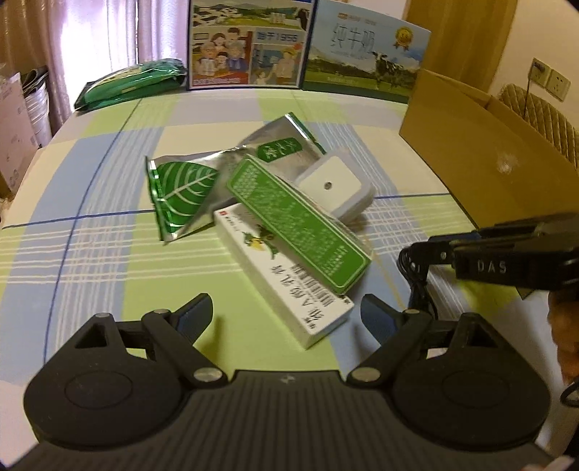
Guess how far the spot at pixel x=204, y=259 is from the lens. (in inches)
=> The camera is separated from the spot at pixel x=204, y=259 by 8.3 inches.
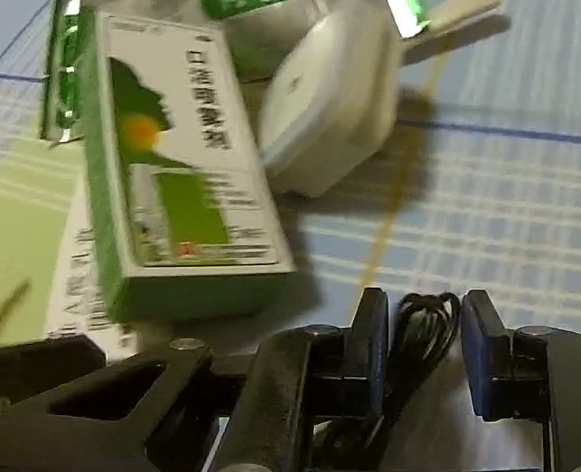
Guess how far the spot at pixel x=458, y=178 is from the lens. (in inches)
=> The camera is separated from the spot at pixel x=458, y=178 by 8.7 inches.
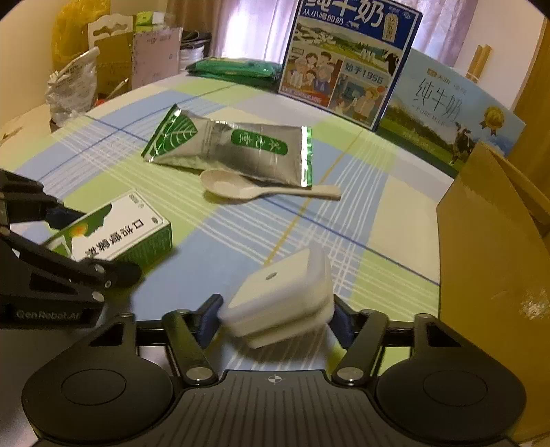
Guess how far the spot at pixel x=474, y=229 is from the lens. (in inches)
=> The camera is separated from the spot at pixel x=474, y=229 by 7.8 inches.
